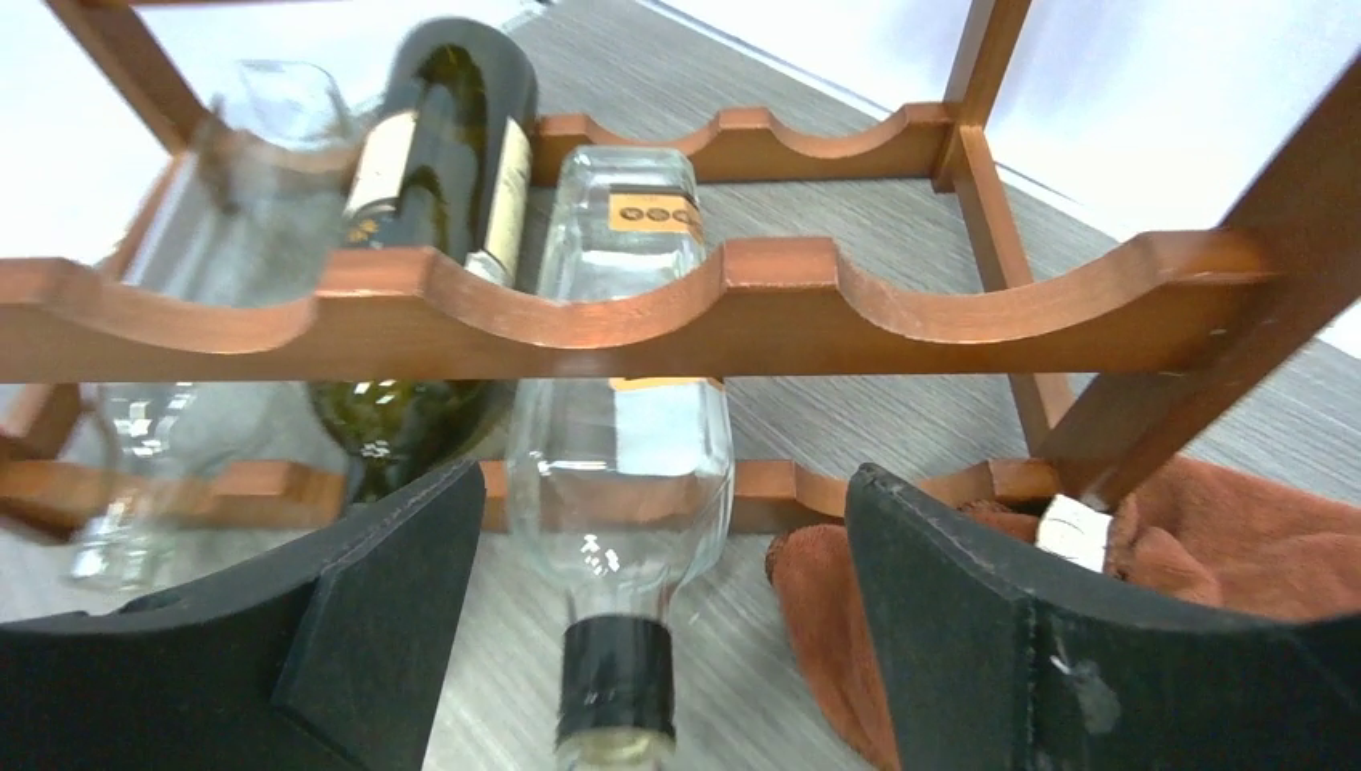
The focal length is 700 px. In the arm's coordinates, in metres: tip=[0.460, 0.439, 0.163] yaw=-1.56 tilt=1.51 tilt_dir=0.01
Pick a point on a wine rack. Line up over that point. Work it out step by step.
Wine rack: pixel (1178, 317)
Spot straight below the gripper: (670, 589)
Error right in the picture ≈ 0.115 m
Error up in the picture ≈ 0.030 m
Picture right, in the arm's axes = (cos(yaw), sin(yaw)) = (cos(-1.56), sin(-1.56)) = (0.011, -1.000)
Picture up, in the arm's axes = (-sin(yaw), cos(yaw)) = (1.000, 0.011)
Move = error right * picture right + error up * picture up = 0.115 * (0.011, -1.000) + 0.030 * (1.000, 0.011) = (0.031, -0.115) m
Target = tip + move = (0.460, 0.439) + (0.031, -0.115) = (0.491, 0.324) m
Distance to move = sqrt(0.031^2 + (-0.115)^2) = 0.119 m
Lined up already (within 0.02 m)? 0.119 >= 0.02, so no
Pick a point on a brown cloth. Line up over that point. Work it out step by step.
Brown cloth: pixel (1239, 545)
Spot straight below the gripper: (670, 589)
Error right in the picture ≈ 0.195 m
Error up in the picture ≈ 0.025 m
Picture right, in the arm's axes = (cos(yaw), sin(yaw)) = (cos(-1.56), sin(-1.56)) = (0.011, -1.000)
Picture up, in the arm's axes = (-sin(yaw), cos(yaw)) = (1.000, 0.011)
Move = error right * picture right + error up * picture up = 0.195 * (0.011, -1.000) + 0.025 * (1.000, 0.011) = (0.027, -0.195) m
Target = tip + move = (0.460, 0.439) + (0.027, -0.195) = (0.487, 0.244) m
Distance to move = sqrt(0.027^2 + (-0.195)^2) = 0.197 m
Lined up already (within 0.02 m)? 0.197 >= 0.02, so no
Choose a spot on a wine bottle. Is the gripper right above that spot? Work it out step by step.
Wine bottle: pixel (442, 172)
Spot straight below the gripper: (670, 589)
Error right in the picture ≈ -0.096 m
Error up in the picture ≈ 0.177 m
Picture right, in the arm's axes = (cos(yaw), sin(yaw)) = (cos(-1.56), sin(-1.56)) = (0.011, -1.000)
Picture up, in the arm's axes = (-sin(yaw), cos(yaw)) = (1.000, 0.011)
Move = error right * picture right + error up * picture up = -0.096 * (0.011, -1.000) + 0.177 * (1.000, 0.011) = (0.176, 0.098) m
Target = tip + move = (0.460, 0.439) + (0.176, 0.098) = (0.636, 0.537) m
Distance to move = sqrt(0.176^2 + 0.098^2) = 0.201 m
Lined up (within 0.02 m)? 0.201 >= 0.02, so no
